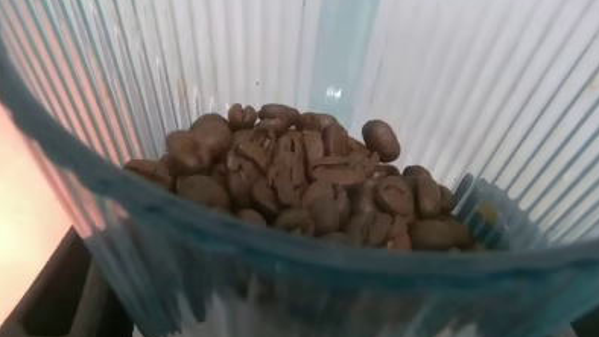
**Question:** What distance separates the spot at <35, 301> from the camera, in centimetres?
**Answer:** 8

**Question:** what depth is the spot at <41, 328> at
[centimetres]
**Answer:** 7

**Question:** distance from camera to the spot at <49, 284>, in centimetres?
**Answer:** 8

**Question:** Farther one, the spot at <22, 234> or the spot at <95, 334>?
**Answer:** spot at <22, 234>

